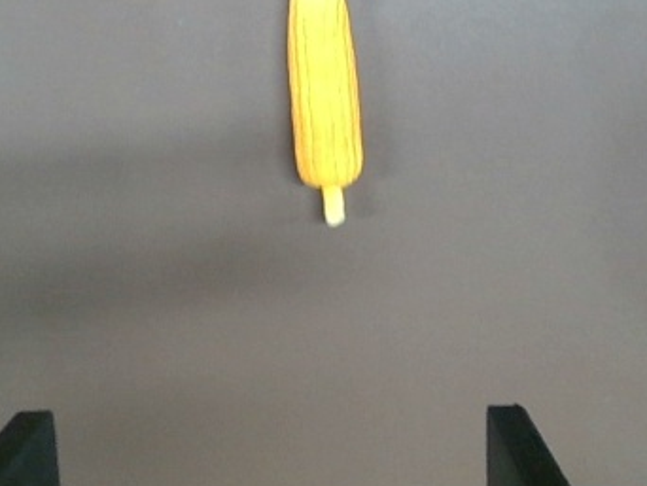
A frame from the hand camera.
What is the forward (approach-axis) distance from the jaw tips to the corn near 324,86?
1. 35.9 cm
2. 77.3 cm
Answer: 1. 35.9 cm
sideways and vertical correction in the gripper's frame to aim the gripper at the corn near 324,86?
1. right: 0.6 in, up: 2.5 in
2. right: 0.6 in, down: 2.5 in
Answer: 1. right: 0.6 in, up: 2.5 in
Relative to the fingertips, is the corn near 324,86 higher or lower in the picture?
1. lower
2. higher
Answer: 2. higher
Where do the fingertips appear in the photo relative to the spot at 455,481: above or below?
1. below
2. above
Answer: 2. above
